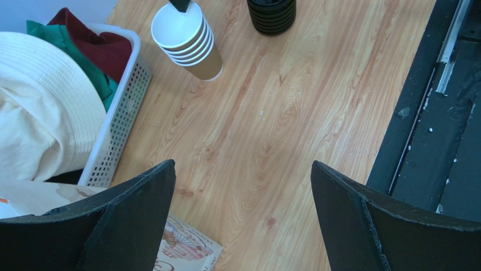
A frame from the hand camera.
> If the end effector travels 400 millimetres straight along where it's pointed, does it stop short of the white basket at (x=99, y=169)?
No.
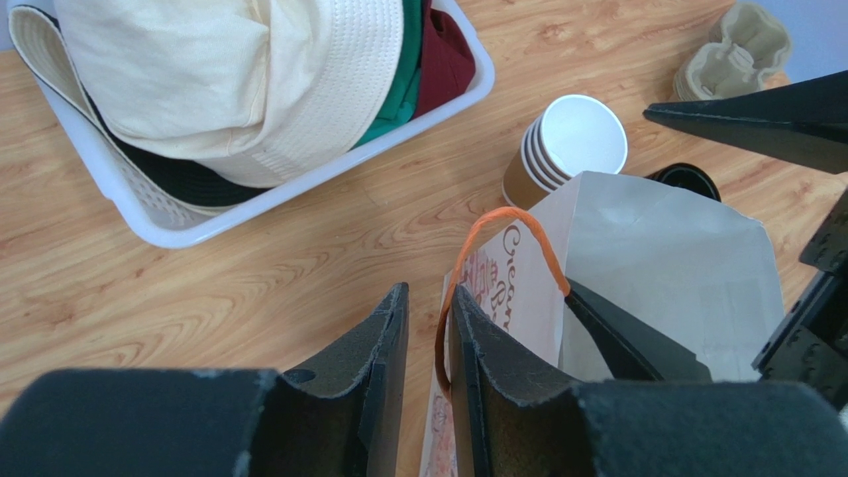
> If the end effector travels 400 millimetres straight along where it's pointed, does it stop short of the hat at (x=236, y=85)?
No.
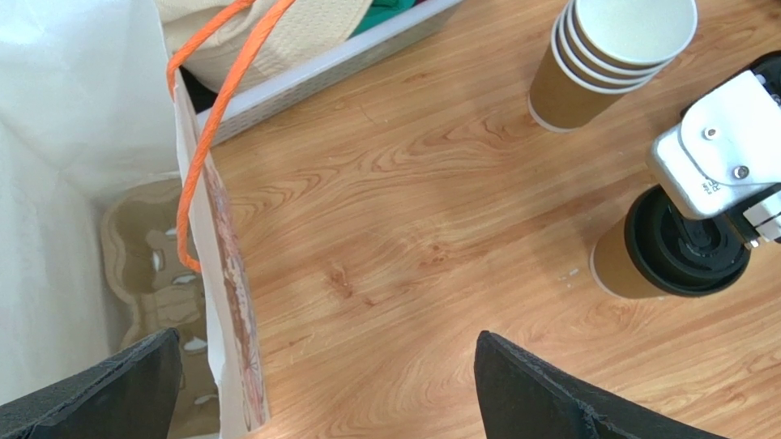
> If the end effector travels 80 millimetres straight along where it's pointed, does it stop short of the bag at (x=24, y=122)?
Yes.
